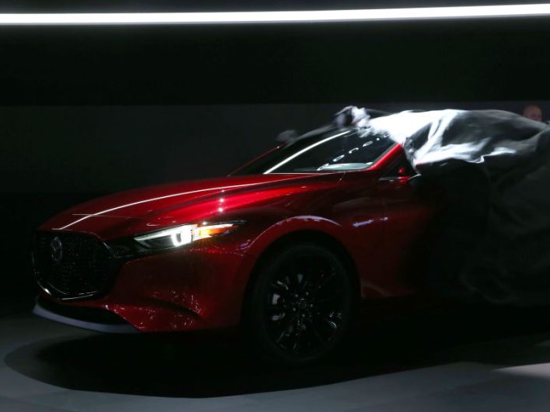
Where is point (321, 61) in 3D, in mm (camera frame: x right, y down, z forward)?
(527, -1646, 10765)

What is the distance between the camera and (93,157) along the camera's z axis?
11.0 m

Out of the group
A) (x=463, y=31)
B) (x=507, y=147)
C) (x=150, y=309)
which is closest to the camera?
(x=150, y=309)

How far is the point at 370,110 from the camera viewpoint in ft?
22.9

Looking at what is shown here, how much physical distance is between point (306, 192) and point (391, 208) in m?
0.58

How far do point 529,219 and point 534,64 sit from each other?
16.4ft

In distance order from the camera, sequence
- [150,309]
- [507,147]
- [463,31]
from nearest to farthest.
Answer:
1. [150,309]
2. [507,147]
3. [463,31]

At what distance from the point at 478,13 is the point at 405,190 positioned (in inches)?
184

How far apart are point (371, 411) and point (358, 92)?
670 centimetres

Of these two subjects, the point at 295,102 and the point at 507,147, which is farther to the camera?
the point at 295,102

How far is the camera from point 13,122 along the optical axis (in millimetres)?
11118

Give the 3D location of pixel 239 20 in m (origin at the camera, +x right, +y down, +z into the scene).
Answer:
(-0.38, -1.98, 10.10)

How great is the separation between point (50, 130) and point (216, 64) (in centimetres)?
211

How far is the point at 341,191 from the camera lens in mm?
5597

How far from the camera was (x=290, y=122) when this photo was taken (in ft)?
35.7

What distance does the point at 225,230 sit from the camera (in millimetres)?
5097

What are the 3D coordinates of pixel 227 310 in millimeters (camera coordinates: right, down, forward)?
(-257, 564, 5082)

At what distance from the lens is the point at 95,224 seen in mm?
5280

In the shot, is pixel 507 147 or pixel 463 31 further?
pixel 463 31

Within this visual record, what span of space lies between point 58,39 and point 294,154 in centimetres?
506

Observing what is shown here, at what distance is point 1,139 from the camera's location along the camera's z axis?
439 inches

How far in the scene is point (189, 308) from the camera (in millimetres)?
4991

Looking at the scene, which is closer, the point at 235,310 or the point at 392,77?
the point at 235,310
